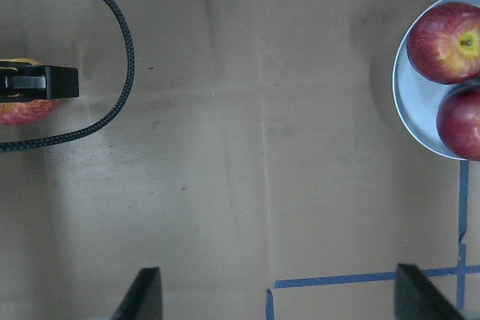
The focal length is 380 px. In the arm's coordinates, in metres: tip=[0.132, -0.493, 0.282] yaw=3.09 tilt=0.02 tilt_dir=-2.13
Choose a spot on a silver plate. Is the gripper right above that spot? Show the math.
Silver plate: at (419, 96)
Where the gripper would land: (256, 164)
Offset right in the image ≈ 0.184 m
Offset up in the image ≈ 0.075 m
Image right, in the arm's axes = (cos(yaw), sin(yaw)) = (cos(3.09), sin(3.09)) = (-0.999, 0.052)
Image up, in the arm's axes = (-sin(yaw), cos(yaw)) = (-0.052, -0.999)
Move = offset right · image right + offset up · image up = 0.184 · (-0.999, 0.052) + 0.075 · (-0.052, -0.999) = (-0.188, -0.065) m
Goal = tip + move = (0.132, -0.493) + (-0.188, -0.065) = (-0.056, -0.558) m
Length of the move = √((-0.188)² + (-0.065)²) = 0.199 m
Lined up (within 0.02 m)? 0.199 ≥ 0.02, so no
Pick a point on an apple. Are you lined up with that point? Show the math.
Apple: at (452, 41)
Where the gripper would land: (256, 164)
Offset right in the image ≈ 0.183 m
Offset up in the image ≈ 0.124 m
Image right, in the arm's axes = (cos(yaw), sin(yaw)) = (cos(3.09), sin(3.09)) = (-0.999, 0.052)
Image up, in the arm's axes = (-sin(yaw), cos(yaw)) = (-0.052, -0.999)
Move = offset right · image right + offset up · image up = 0.183 · (-0.999, 0.052) + 0.124 · (-0.052, -0.999) = (-0.189, -0.114) m
Goal = tip + move = (0.132, -0.493) + (-0.189, -0.114) = (-0.057, -0.607) m
Length of the move = √((-0.189)² + (-0.114)²) = 0.221 m
Lined up (within 0.02 m)? 0.221 ≥ 0.02, so no
